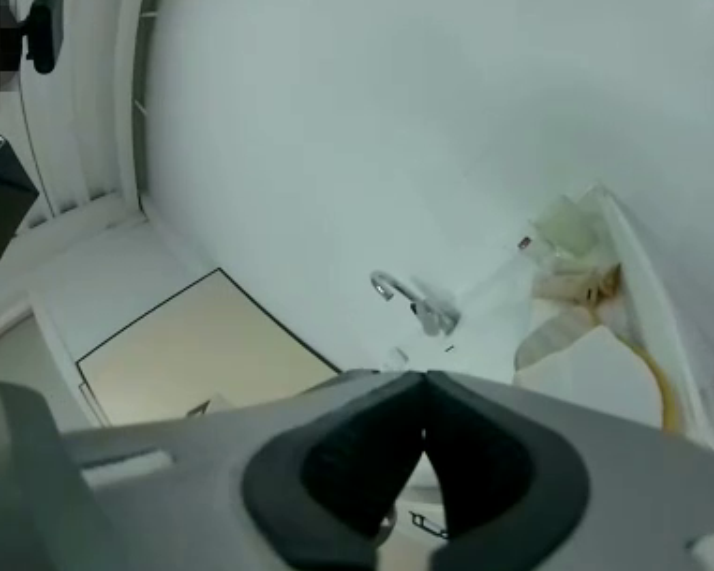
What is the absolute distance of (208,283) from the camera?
155.1cm

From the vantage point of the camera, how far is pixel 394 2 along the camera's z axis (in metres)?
0.405

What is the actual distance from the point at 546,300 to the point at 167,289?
188.8 cm

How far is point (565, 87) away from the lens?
32.5 cm

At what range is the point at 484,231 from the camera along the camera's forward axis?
0.585 m

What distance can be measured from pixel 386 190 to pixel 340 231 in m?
0.229

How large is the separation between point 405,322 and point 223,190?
0.922 m

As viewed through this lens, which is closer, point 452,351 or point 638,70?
point 638,70

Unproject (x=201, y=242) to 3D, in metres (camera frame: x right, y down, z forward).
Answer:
(-0.892, -0.216, 1.573)

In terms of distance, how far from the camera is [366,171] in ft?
2.244

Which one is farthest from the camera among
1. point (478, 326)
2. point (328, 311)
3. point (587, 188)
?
point (328, 311)

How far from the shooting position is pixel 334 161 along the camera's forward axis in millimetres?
727

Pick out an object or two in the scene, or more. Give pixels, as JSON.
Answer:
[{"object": "slipper", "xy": [611, 373]}]

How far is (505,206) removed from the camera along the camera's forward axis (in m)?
0.526

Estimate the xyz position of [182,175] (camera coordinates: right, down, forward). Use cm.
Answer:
(-93.8, -53.0, 135.7)

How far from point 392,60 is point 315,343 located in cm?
116.7

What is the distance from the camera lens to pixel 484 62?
384 mm
